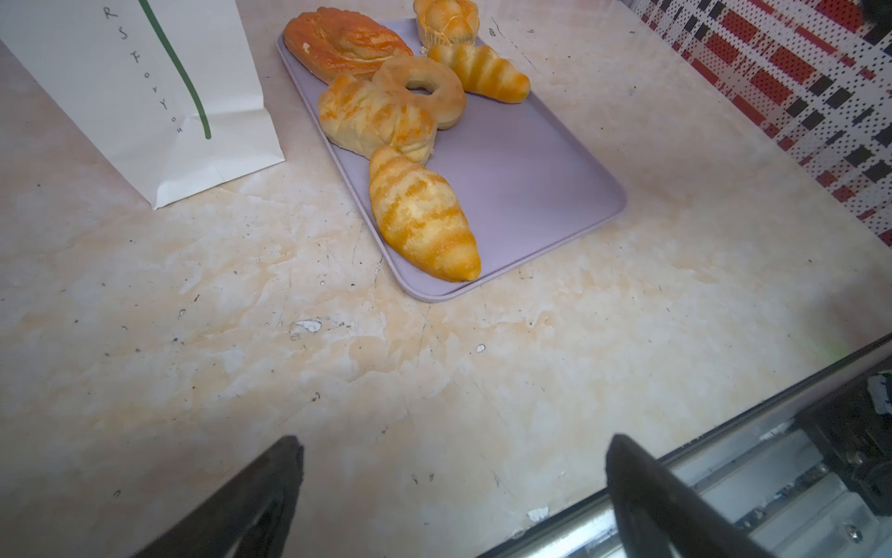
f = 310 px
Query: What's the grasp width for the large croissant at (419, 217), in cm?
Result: about 7 centimeters
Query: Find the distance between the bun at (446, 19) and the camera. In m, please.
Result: about 0.40 meters
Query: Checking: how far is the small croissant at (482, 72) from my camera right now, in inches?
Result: about 15 inches
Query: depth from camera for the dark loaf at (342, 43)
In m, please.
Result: about 0.33 meters
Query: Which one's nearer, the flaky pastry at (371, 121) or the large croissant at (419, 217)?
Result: the large croissant
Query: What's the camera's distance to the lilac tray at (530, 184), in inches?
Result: about 13 inches
